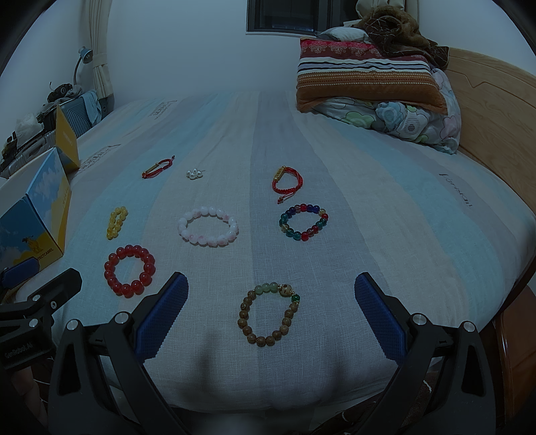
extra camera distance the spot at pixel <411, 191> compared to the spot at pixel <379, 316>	26.5 cm
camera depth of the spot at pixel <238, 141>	50.5 cm
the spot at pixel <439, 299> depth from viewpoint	17.4 cm
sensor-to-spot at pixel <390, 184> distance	35.7 cm
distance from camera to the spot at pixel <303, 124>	67.2 cm
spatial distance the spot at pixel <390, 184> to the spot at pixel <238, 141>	38.1 cm
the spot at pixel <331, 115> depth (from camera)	80.2 cm
